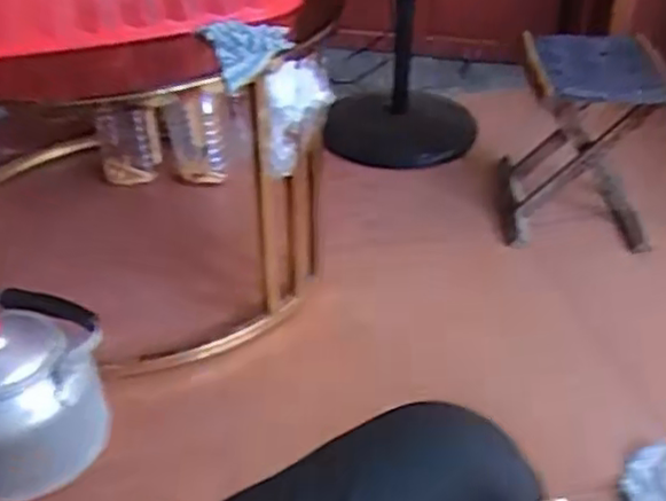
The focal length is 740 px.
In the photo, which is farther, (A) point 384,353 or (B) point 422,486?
(A) point 384,353

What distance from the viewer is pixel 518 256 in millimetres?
1374

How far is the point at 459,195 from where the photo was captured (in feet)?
5.03

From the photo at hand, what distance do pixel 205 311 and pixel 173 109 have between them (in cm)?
46.1

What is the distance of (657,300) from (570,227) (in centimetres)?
21.7

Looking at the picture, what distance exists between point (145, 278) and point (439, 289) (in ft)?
1.70

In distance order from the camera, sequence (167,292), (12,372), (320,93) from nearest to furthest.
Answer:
(12,372) → (320,93) → (167,292)

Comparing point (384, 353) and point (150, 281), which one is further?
point (150, 281)

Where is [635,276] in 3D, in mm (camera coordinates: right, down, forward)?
(550, 48, 1328)

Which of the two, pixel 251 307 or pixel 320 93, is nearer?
pixel 320 93

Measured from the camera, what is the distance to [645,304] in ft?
4.21

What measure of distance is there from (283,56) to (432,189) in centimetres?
67.8

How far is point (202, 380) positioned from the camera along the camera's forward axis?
3.716 ft

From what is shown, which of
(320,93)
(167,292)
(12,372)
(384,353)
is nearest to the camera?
(12,372)

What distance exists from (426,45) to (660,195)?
3.223 ft

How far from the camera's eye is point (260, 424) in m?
1.11

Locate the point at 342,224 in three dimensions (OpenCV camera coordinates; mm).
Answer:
(18, -52, 1461)

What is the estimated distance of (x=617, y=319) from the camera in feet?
4.18

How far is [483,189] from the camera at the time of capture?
4.999 ft

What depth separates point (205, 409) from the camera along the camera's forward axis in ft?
3.65

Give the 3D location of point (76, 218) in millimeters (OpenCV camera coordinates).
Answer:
(-501, -63, 1454)

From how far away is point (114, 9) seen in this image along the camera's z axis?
0.98m

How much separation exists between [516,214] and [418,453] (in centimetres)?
106.5
